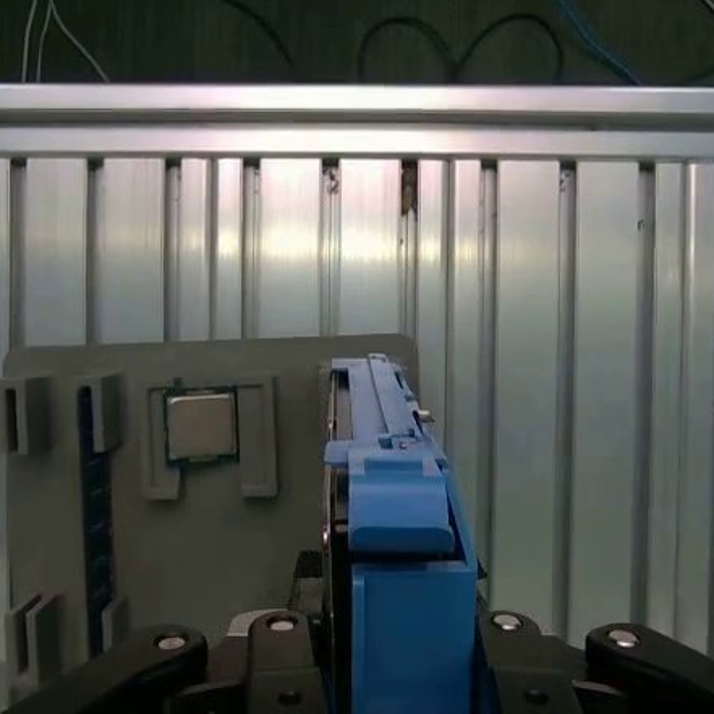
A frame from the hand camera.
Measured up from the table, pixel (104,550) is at 2 centimetres.
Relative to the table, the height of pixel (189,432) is 2 centimetres.
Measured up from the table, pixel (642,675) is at 22 centimetres.
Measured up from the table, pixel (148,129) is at 0 centimetres.
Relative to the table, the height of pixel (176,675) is 22 centimetres.
